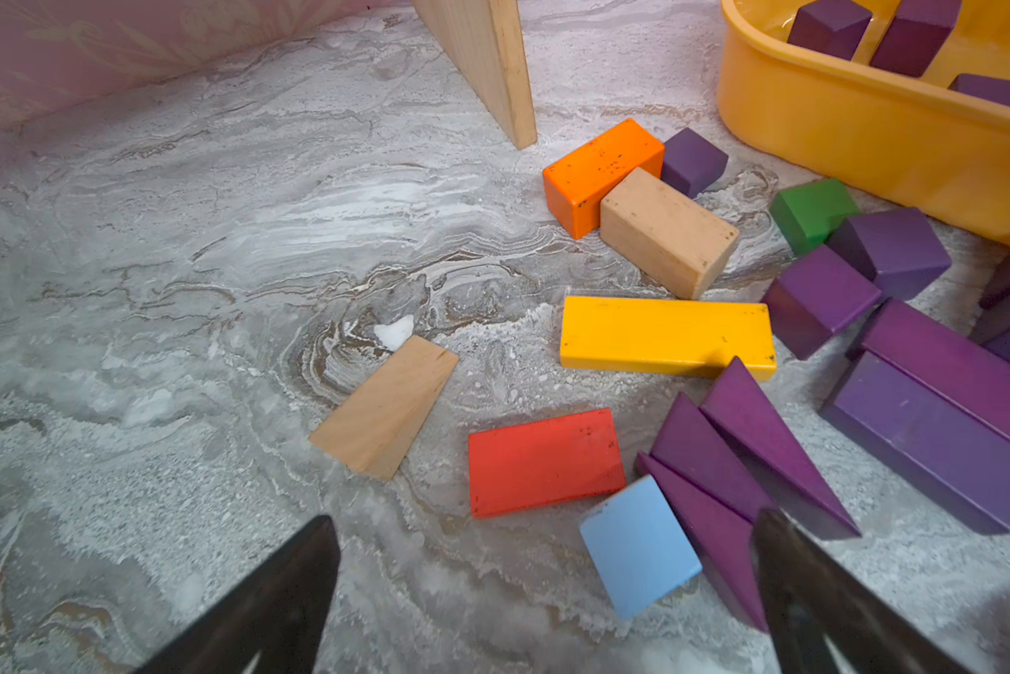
A person stands opposite the camera, facing it. Is 'reach right from the red block at 535,464' the right advice for getting the brick at 819,294?

no

If this photo were flipped top-to-bottom, on which side of centre would the brick at 819,294 be: left or right?

right

Hooking the storage bin at 1002,169 and towing it leftward across the picture would take it which way, toward the centre or away from the centre?

toward the centre

